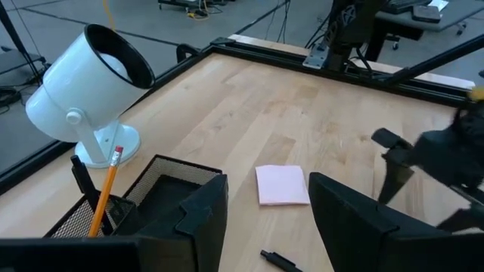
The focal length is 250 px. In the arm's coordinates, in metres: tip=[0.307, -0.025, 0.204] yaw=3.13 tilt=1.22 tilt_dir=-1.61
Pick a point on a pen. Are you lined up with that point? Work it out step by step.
Pen: at (273, 257)
Going straight down, the gripper lands: below the picture
Error right in the picture ≈ 0.040 m
Error up in the picture ≈ 0.059 m
Picture right, in the arm's axes = (cos(yaw), sin(yaw)) = (cos(3.13), sin(3.13)) = (-1.000, 0.012)
Picture up, in the arm's axes = (-sin(yaw), cos(yaw)) = (-0.012, -1.000)
Move = error right × picture right + error up × picture up = 0.040 × (-1.000, 0.012) + 0.059 × (-0.012, -1.000) = (-0.041, -0.059) m
Goal = tip + move = (0.307, -0.025) + (-0.041, -0.059) = (0.266, -0.084) m
Length of the move = √((-0.041)² + (-0.059)²) = 0.072 m
Lined up (within 0.02 m)? 0.072 ≥ 0.02, so no
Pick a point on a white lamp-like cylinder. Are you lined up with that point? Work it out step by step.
White lamp-like cylinder: at (100, 78)
Going straight down, the gripper lands: below the picture
Error right in the picture ≈ -0.183 m
Error up in the picture ≈ 0.204 m
Picture right, in the arm's axes = (cos(yaw), sin(yaw)) = (cos(3.13), sin(3.13)) = (-1.000, 0.012)
Picture up, in the arm's axes = (-sin(yaw), cos(yaw)) = (-0.012, -1.000)
Move = error right × picture right + error up × picture up = -0.183 × (-1.000, 0.012) + 0.204 × (-0.012, -1.000) = (0.181, -0.206) m
Goal = tip + move = (0.307, -0.025) + (0.181, -0.206) = (0.488, -0.231) m
Length of the move = √(0.181² + (-0.206)²) = 0.274 m
Lined up (within 0.02 m)? 0.274 ≥ 0.02, so no
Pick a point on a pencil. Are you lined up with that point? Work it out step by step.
Pencil: at (118, 150)
Going straight down, the gripper lands: below the picture
Error right in the picture ≈ -0.123 m
Error up in the picture ≈ 0.096 m
Picture right, in the arm's axes = (cos(yaw), sin(yaw)) = (cos(3.13), sin(3.13)) = (-1.000, 0.012)
Picture up, in the arm's axes = (-sin(yaw), cos(yaw)) = (-0.012, -1.000)
Move = error right × picture right + error up × picture up = -0.123 × (-1.000, 0.012) + 0.096 × (-0.012, -1.000) = (0.122, -0.097) m
Goal = tip + move = (0.307, -0.025) + (0.122, -0.097) = (0.429, -0.122) m
Length of the move = √(0.122² + (-0.097)²) = 0.156 m
Lined up (within 0.02 m)? 0.156 ≥ 0.02, so no
